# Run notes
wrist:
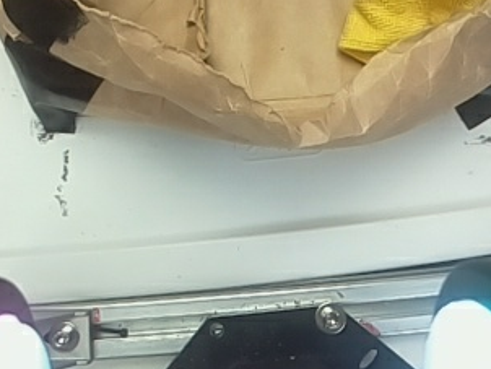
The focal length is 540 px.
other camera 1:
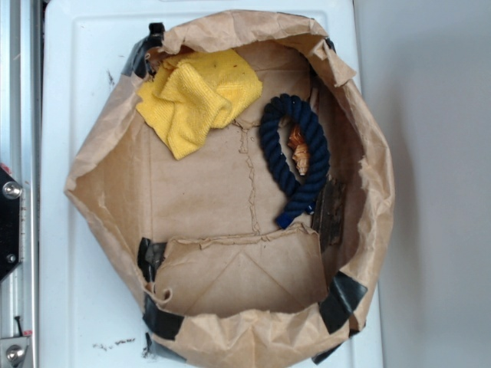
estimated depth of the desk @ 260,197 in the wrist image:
29.1 cm
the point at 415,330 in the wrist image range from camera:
29.5 cm
